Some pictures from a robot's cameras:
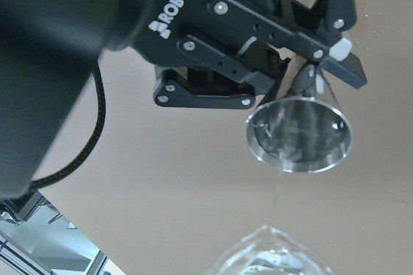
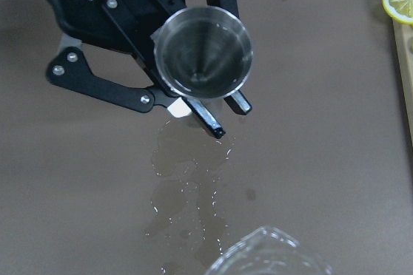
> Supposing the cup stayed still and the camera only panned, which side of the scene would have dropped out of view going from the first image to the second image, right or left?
left
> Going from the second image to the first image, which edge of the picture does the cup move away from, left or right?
left
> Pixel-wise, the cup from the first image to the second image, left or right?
left
